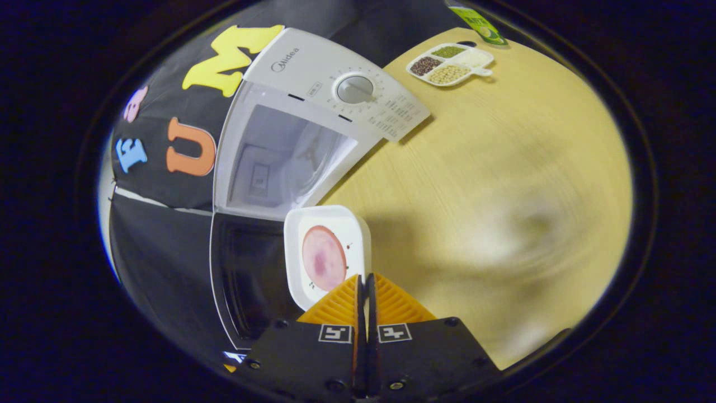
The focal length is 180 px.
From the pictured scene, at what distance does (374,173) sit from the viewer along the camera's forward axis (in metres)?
0.305

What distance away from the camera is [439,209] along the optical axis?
0.680 ft

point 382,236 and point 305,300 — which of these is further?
point 382,236

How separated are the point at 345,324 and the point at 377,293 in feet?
0.127

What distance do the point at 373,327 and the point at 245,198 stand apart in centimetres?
43.2

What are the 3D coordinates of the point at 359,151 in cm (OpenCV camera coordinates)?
(-0.1, -10.5, 30.0)

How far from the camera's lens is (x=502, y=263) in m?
0.133

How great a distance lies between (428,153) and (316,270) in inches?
9.13

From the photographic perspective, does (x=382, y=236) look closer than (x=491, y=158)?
No

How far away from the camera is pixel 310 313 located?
3.25 inches

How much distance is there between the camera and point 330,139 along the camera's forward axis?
34.9 cm

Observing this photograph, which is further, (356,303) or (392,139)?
(392,139)

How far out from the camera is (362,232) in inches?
5.54

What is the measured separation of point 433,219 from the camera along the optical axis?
21.1 cm

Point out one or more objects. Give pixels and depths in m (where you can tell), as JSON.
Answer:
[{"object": "door", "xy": [246, 280], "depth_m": 0.348}, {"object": "white square plate", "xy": [347, 224], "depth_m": 0.170}, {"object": "table", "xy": [491, 185], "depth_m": 0.158}, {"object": "green bottle", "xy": [476, 20]}]

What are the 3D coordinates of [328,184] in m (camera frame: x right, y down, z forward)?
(-0.067, -0.048, 0.374)

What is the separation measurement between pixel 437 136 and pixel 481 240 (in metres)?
0.167

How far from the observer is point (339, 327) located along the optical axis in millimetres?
64
